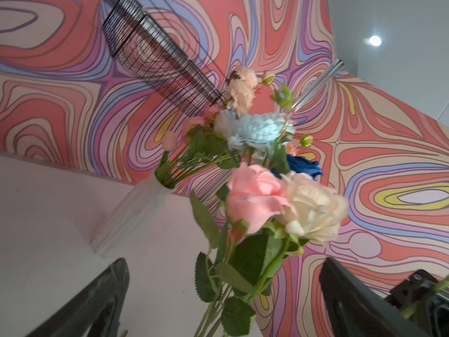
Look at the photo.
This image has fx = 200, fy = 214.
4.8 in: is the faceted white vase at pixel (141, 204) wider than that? no
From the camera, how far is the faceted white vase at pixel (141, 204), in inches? ~17.3 in
